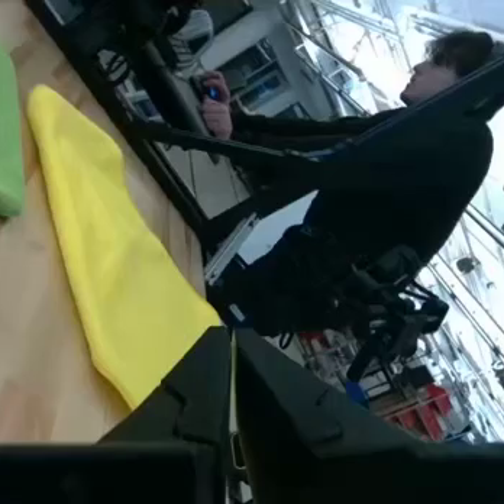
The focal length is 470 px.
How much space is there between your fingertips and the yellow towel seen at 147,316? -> Approximately 10.5 in.
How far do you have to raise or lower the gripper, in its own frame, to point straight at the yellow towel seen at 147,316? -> Down by 4.3 in.
